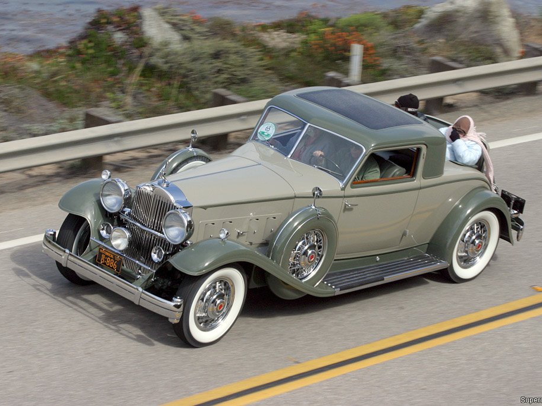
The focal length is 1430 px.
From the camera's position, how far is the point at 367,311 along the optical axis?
476 inches

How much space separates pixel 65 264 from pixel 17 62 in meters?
13.3

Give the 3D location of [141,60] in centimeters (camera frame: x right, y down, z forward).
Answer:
(-214, -235, 2371)

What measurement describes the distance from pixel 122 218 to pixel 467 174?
3659 mm

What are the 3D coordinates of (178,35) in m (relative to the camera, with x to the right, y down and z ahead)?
(-1.59, -2.89, 24.79)

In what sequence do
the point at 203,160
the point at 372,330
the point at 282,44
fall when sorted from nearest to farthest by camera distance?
the point at 372,330, the point at 203,160, the point at 282,44

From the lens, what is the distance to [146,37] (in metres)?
24.7

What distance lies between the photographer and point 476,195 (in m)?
13.4

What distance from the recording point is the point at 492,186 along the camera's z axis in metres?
14.3

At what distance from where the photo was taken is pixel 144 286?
1060 cm

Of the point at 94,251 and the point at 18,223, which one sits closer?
the point at 94,251

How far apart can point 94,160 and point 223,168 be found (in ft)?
17.1

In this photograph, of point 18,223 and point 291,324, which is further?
point 18,223

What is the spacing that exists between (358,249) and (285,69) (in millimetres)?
11609

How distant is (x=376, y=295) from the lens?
1278cm

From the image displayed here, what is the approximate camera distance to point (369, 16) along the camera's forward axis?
91.5 ft

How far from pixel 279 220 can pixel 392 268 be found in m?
1.62

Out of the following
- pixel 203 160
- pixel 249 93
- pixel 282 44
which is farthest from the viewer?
pixel 282 44

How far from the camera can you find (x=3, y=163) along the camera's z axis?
15231 mm

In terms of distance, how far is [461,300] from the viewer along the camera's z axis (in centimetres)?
1270

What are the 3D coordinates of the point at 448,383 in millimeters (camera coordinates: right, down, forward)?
(1241, 1262, 10013)

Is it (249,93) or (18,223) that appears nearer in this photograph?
(18,223)

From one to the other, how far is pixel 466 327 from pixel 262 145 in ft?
8.59
